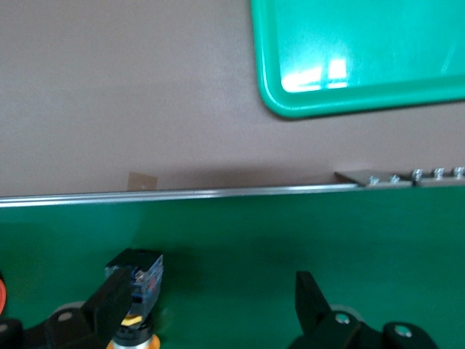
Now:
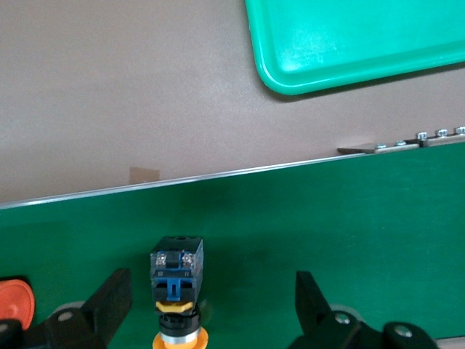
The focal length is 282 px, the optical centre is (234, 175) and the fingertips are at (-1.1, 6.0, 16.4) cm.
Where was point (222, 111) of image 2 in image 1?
[223, 125]
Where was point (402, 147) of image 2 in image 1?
[395, 185]
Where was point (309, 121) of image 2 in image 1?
[309, 143]
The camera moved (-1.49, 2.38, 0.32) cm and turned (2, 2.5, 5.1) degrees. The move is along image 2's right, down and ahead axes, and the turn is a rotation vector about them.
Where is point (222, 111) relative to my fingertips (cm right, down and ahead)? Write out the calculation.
Match in image 1: (223, 125)
Lens distortion: small
With the camera's turn undone = (223, 125) rotated by (-2, -2.5, -5.1) degrees = (207, 137)
Parallax in y = 137 − 111 = 26 px
Pixels from centre = 137 − 175 = -38 px
Depth = (focal length × move down − pixels from centre × move ahead) ÷ parallax = (282 × 2.38 − (-38) × 0.32) ÷ 26 = (671.16 − (-12.16)) ÷ 26 = 683.32 ÷ 26 = 26.3 cm
Right of the camera = (x − centre x) × depth ÷ focal length = (222 − 234) × 26.3 ÷ 282 = -1.1 cm
Down from the camera = (y − centre y) × depth ÷ focal length = (111 − 175) × 26.3 ÷ 282 = -6.0 cm
From the fingertips = (right, down, depth) − fingertips = (-1.1, -6.0, 26.3) − (-1.1, 6.0, 16.4) = (0.0, -12.0, 9.9) cm
Between the fingers? no
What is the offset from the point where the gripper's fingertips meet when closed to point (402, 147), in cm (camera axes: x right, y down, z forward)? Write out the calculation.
Match in image 1: (395, 185)
Lens distortion: small
With the camera's turn undone = (395, 185) rotated by (-2, -2.5, -5.1) degrees = (380, 181)
Parallax in y = 181 − 147 = 34 px
Pixels from centre = 181 − 175 = 6 px
Depth = (focal length × move down − pixels from centre × move ahead) ÷ parallax = (282 × 2.38 − 6 × 0.32) ÷ 34 = (671.16 − 1.92) ÷ 34 = 669.24 ÷ 34 = 19.7 cm
Right of the camera ≈ 11.9 cm
Down from the camera ≈ -2.0 cm
From the fingertips = (right, down, depth) − fingertips = (11.9, -2.0, 19.7) − (-1.1, 6.0, 16.4) = (13.0, -8.0, 3.3) cm
Between the fingers? no
